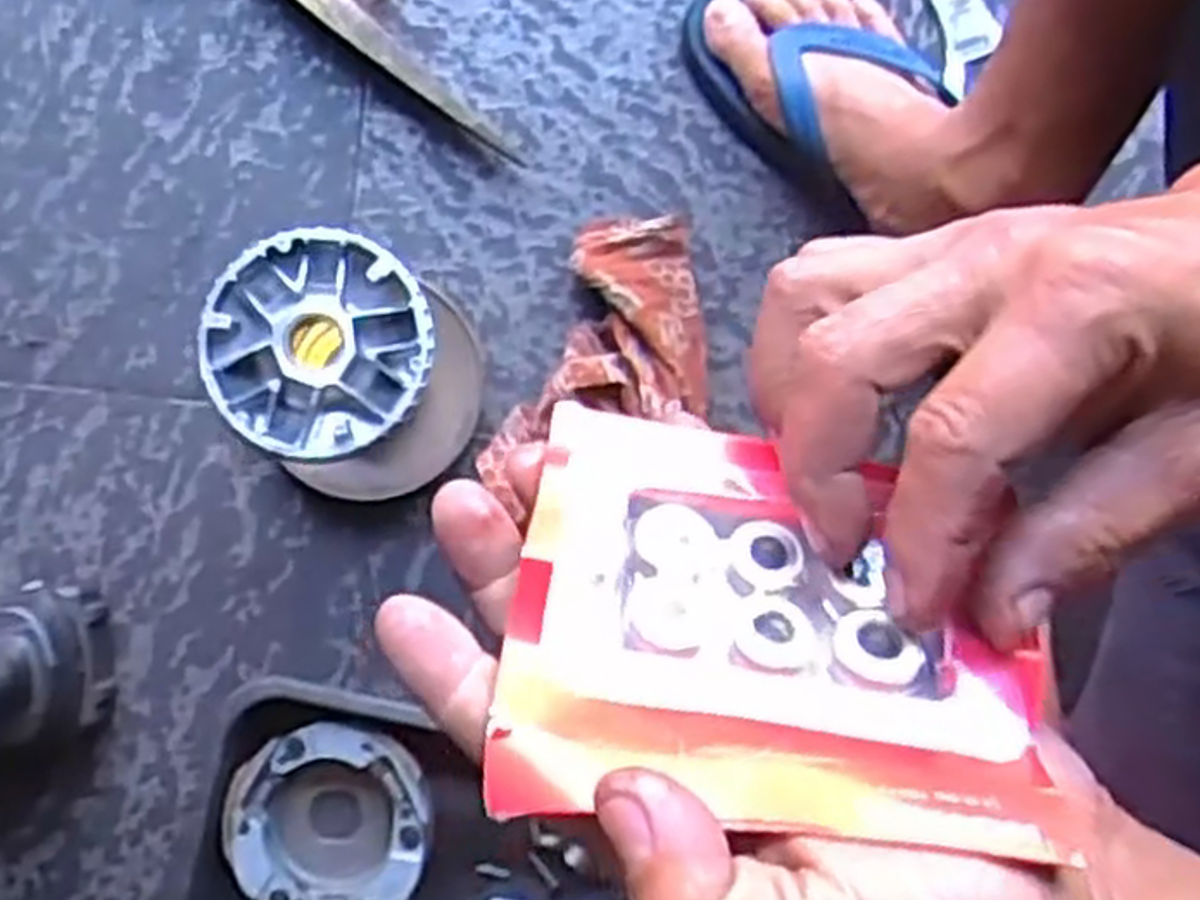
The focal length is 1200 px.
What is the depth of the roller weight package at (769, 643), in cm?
28.5
